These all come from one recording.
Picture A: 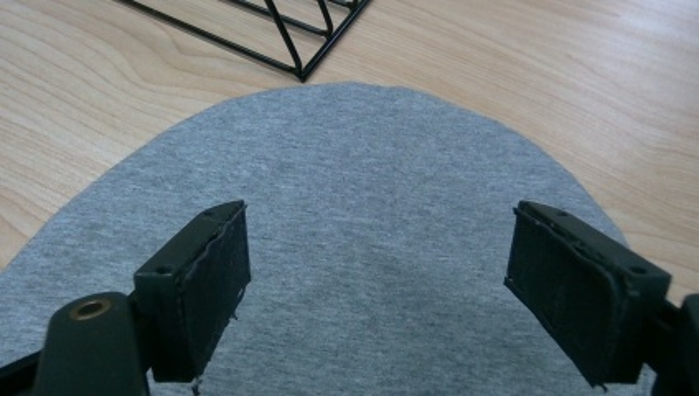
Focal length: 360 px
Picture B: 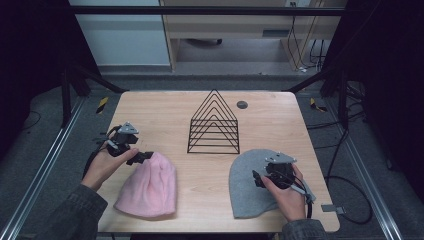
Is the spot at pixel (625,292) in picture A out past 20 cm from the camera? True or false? False
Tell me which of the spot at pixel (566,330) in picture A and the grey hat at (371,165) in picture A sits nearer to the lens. spot at pixel (566,330) in picture A
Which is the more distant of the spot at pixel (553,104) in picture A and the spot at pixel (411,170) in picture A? spot at pixel (553,104) in picture A
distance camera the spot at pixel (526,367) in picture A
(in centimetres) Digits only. 12.1
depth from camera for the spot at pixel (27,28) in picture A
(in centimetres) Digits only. 18.9
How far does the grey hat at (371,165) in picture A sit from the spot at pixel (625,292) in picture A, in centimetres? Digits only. 10.7
